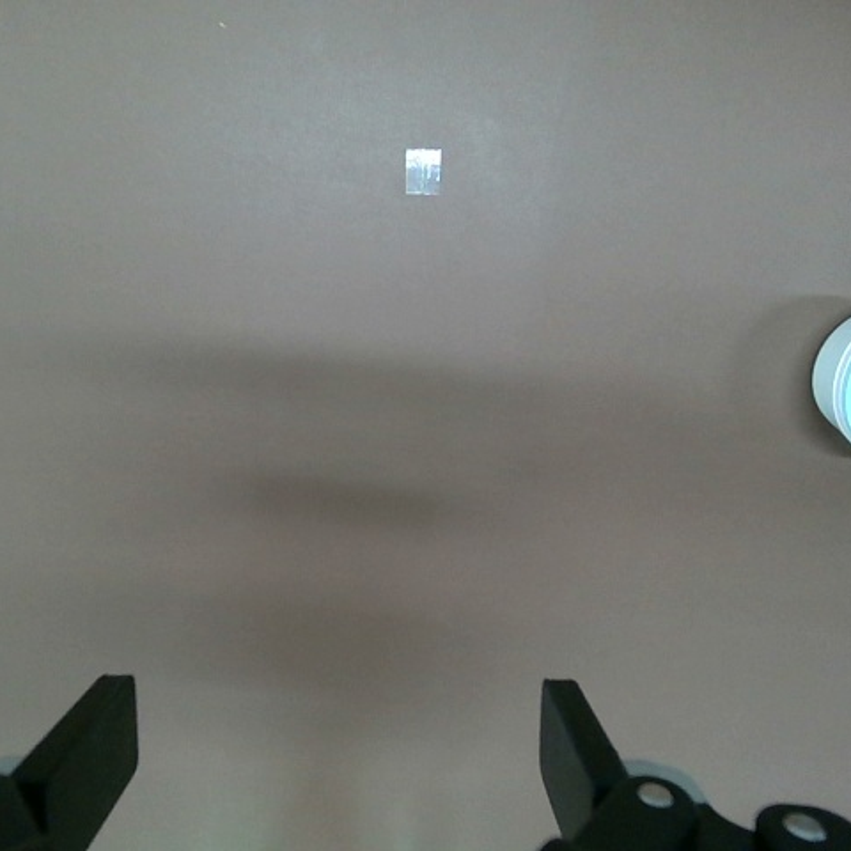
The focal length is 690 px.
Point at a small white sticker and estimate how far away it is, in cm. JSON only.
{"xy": [424, 160], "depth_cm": 47.3}
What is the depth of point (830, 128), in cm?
47.0
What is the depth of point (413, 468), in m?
0.539
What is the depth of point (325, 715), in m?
0.604
